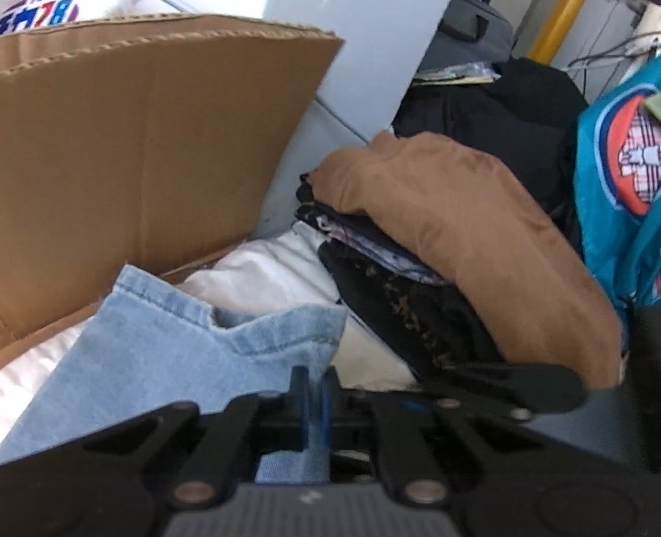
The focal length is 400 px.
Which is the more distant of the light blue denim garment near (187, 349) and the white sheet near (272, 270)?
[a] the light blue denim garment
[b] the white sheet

b

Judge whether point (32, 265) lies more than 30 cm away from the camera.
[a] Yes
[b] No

b

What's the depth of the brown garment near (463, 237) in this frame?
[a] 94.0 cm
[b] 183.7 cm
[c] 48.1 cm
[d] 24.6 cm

d

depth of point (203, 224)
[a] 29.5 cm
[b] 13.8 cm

a

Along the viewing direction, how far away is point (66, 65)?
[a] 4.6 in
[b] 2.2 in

a

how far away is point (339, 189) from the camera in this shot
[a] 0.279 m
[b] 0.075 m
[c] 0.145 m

a

